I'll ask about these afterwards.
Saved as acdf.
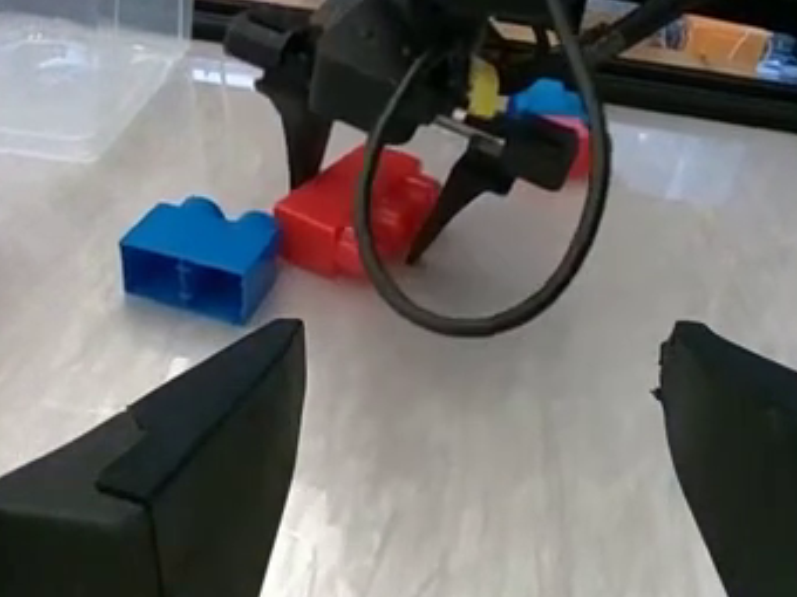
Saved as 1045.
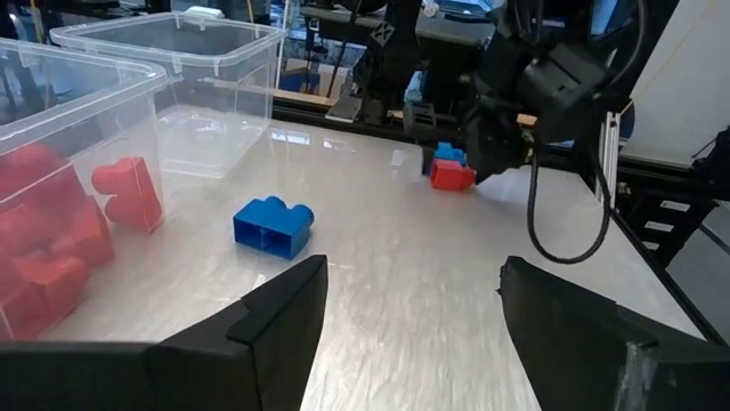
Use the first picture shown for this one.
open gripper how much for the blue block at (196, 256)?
approx. 2.8 in
